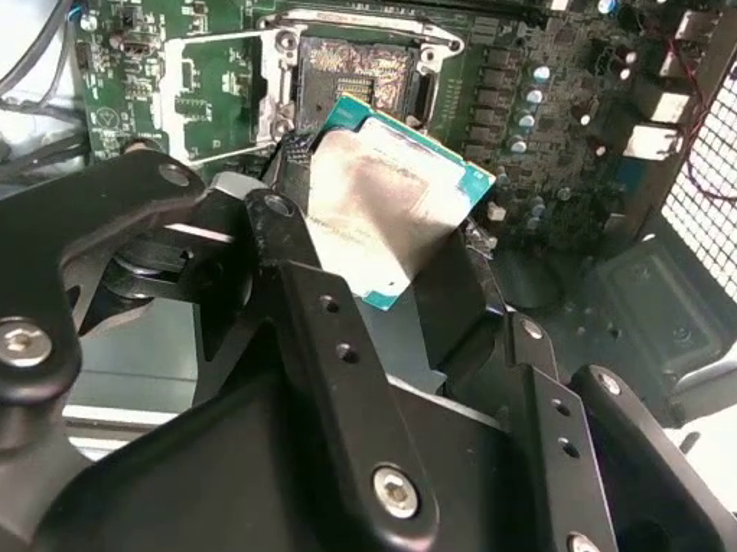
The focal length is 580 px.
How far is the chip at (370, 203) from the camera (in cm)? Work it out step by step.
Real size ≈ 3.9 cm
Edge pixels: (308, 167), (435, 241)
Size in pixels = √((435 − 308)² + (241 − 167)²) = 147 px
Distance from the camera = focal length × real size ÷ size in pixels = 580 × 3.9 ÷ 147 = 15.4 cm
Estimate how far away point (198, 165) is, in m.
0.326
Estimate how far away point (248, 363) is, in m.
0.093
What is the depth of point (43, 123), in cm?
33.2
